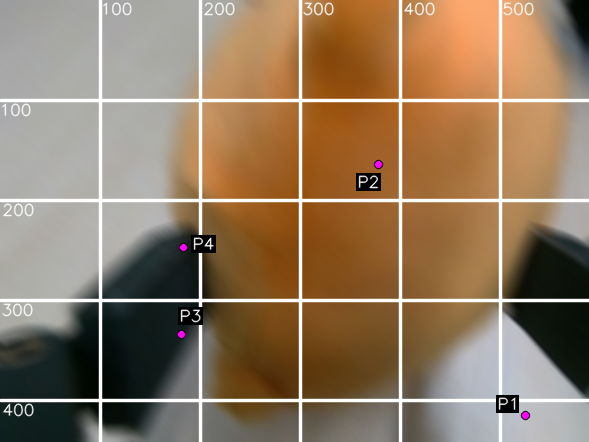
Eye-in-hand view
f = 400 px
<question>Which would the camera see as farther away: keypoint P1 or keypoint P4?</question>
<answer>keypoint P1</answer>
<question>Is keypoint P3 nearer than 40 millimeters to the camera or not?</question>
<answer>No</answer>
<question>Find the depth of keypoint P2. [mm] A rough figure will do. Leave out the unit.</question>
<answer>72</answer>
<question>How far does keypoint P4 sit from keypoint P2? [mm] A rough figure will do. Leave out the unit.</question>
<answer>43</answer>
